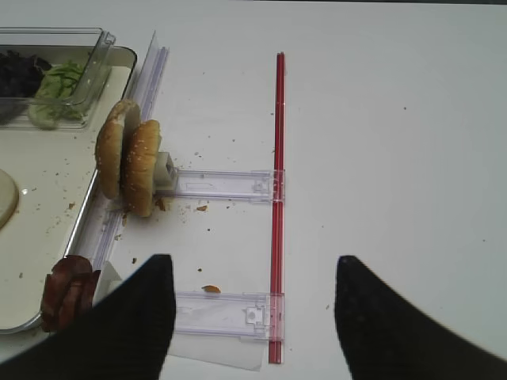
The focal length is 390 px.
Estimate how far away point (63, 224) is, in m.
0.382
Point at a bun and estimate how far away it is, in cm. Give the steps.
Position in the image: (127, 168)
Edge pixels: (135, 214), (146, 121)
Span in the image = √((146 - 135)² + (214 - 121)²) = 94 px
Physical span ≈ 8.7 cm
Depth = focal length · physical span / span in the image = 390 · 8.7 / 94 = 36.1 cm
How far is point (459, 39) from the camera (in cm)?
55.9
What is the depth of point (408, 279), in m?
0.350
